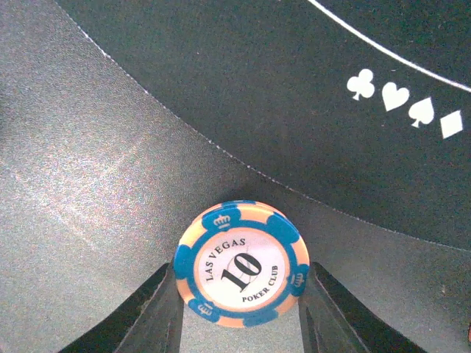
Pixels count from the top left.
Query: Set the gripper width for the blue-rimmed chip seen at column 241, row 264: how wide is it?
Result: Maybe 40 mm.
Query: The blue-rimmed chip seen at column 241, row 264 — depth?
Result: 85 mm or so.
